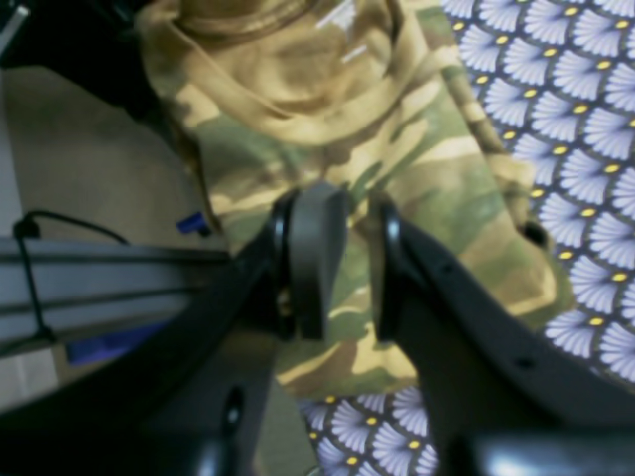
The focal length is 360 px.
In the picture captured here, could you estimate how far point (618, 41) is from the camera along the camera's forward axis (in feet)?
0.624

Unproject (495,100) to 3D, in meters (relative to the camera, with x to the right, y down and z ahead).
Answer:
(0.108, -0.084, 0.211)

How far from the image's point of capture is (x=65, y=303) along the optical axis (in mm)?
240

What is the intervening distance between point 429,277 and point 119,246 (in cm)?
28.4

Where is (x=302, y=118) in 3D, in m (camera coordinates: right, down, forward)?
(-0.008, -0.065, 0.199)

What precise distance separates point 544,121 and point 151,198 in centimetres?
122.4

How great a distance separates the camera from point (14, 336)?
211mm

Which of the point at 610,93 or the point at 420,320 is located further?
the point at 610,93

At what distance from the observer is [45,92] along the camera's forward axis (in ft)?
4.588

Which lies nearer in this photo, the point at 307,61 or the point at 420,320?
the point at 420,320

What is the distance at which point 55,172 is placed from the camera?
4.460ft

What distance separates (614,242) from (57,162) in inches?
63.76

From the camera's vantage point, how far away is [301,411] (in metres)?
0.230

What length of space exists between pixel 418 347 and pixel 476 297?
2.1 cm

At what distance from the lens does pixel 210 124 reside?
195 mm

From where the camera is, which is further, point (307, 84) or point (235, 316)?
point (307, 84)

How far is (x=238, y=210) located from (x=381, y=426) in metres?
0.154

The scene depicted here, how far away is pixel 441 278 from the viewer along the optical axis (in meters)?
0.074

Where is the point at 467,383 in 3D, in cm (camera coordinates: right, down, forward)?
(2.7, 2.6, 6.2)

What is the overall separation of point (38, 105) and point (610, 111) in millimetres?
1745

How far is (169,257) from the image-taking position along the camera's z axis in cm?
33.8
